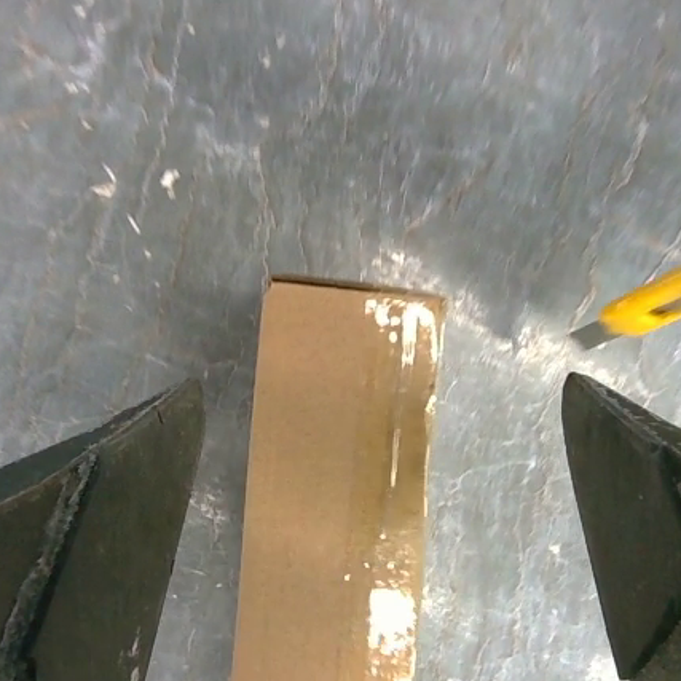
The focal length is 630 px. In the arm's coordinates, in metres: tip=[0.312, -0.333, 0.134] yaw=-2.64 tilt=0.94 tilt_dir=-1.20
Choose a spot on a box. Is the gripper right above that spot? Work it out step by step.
Box: pixel (332, 488)
Going straight down, the gripper lands at: (367, 390)
Error right in the picture ≈ -0.010 m
Error up in the picture ≈ -0.028 m
Picture right, in the arm's axes = (cos(yaw), sin(yaw)) = (cos(-2.64), sin(-2.64)) = (-0.877, -0.481)
Picture up, in the arm's axes = (-sin(yaw), cos(yaw)) = (0.481, -0.877)
Move = error right × picture right + error up × picture up = -0.010 × (-0.877, -0.481) + (-0.028) × (0.481, -0.877) = (-0.005, 0.029) m
New position = tip + move = (0.312, -0.333) + (-0.005, 0.029) = (0.307, -0.304) m
Distance to move = √((-0.005)² + 0.029²) = 0.029 m
Lined up (within 0.02 m)? 0.029 ≥ 0.02, so no
